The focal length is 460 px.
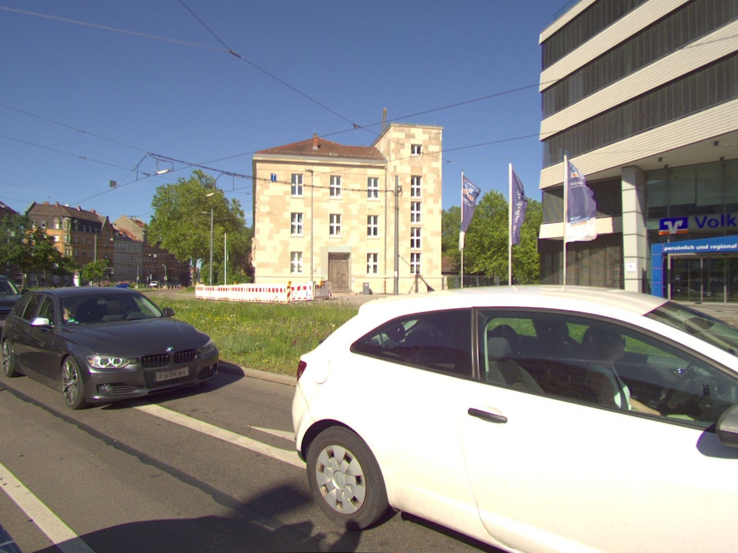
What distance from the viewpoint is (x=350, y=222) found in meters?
43.0

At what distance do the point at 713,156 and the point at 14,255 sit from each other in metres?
78.0

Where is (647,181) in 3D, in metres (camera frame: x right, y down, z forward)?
(17.82, -5.98, 31.19)

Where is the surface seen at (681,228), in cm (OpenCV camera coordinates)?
(1894, -286, 2967)

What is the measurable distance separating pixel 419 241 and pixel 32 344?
38851mm

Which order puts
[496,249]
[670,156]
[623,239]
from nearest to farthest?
[670,156] → [623,239] → [496,249]

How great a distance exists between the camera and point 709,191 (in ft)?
95.8

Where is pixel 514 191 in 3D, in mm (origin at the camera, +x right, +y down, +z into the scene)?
(7199, -4107, 23670)

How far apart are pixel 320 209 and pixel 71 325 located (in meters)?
36.4

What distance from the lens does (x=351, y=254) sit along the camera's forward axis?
4300cm

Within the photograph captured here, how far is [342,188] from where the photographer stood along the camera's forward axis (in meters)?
42.9

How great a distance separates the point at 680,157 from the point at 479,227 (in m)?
40.4

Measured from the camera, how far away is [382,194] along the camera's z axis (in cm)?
4385

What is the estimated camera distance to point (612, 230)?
106 feet

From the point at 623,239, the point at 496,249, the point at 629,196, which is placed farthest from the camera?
the point at 496,249

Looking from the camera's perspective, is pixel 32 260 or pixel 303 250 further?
pixel 32 260

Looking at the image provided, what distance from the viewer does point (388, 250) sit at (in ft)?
142

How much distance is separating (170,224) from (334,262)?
98.1 feet

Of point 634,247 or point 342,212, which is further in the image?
point 342,212

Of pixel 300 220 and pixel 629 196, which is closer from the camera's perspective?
pixel 629 196

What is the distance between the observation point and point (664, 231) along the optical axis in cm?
3019

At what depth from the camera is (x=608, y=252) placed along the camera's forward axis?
34.0 metres

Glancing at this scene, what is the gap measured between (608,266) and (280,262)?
2593 centimetres
